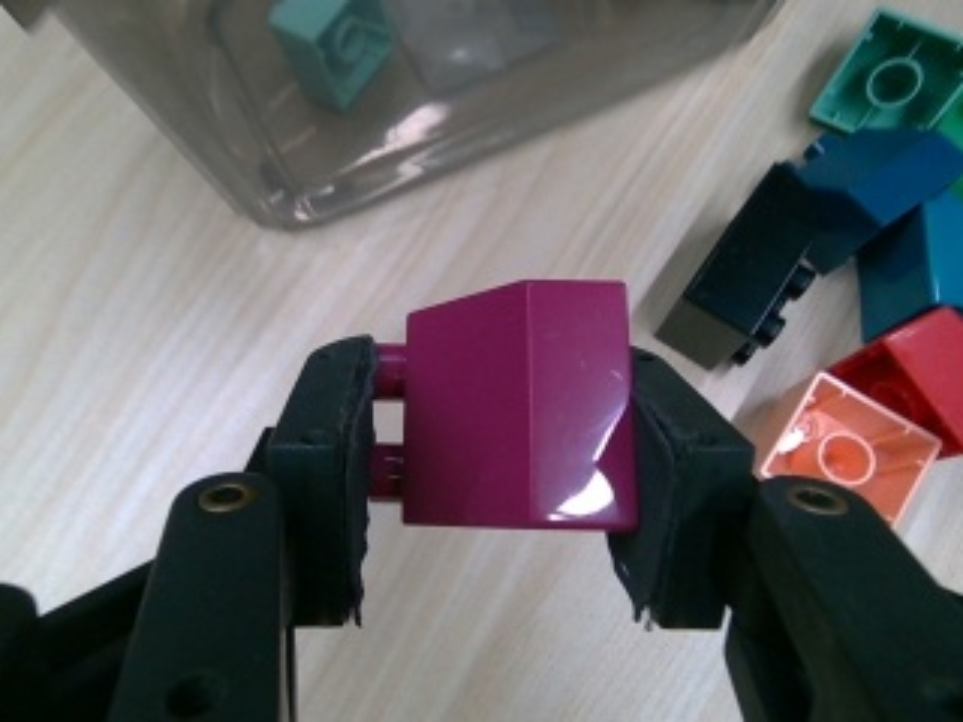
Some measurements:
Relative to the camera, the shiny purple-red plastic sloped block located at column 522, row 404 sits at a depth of 9.0 cm.
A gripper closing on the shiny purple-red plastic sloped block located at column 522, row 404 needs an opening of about 3.5 cm.
